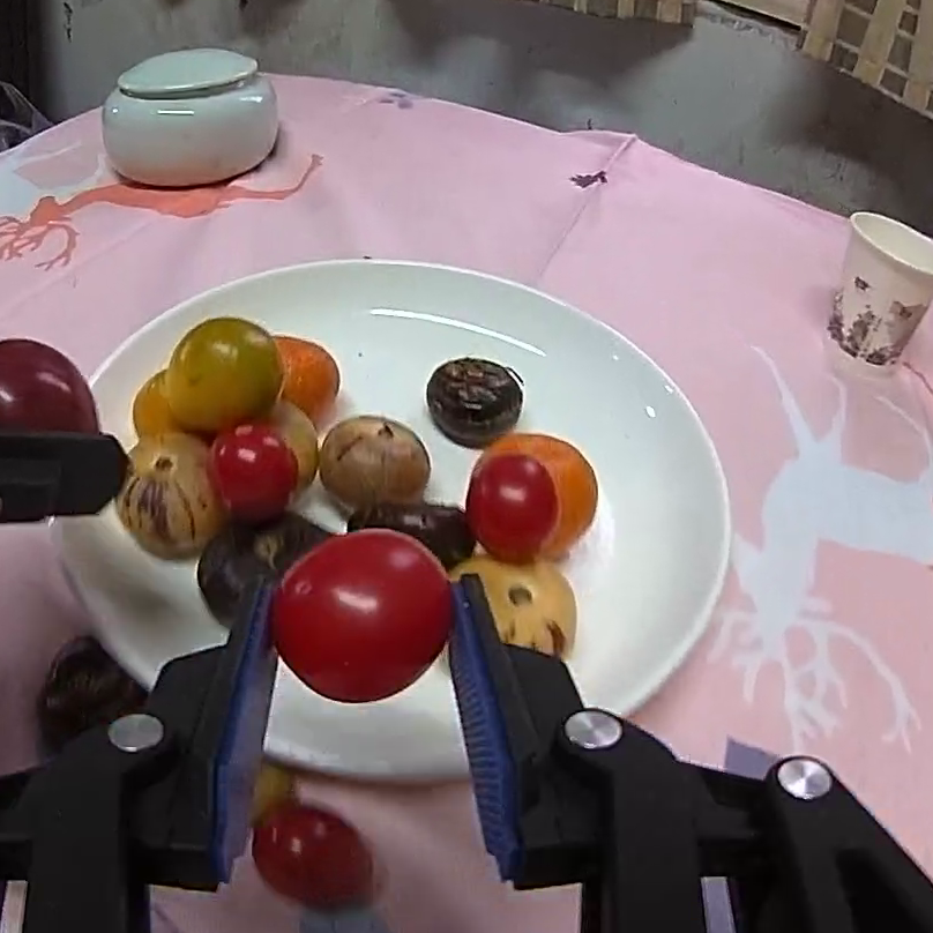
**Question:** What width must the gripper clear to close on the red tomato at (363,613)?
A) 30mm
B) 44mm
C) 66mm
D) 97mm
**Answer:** A)

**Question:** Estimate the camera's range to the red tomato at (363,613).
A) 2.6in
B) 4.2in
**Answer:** B)

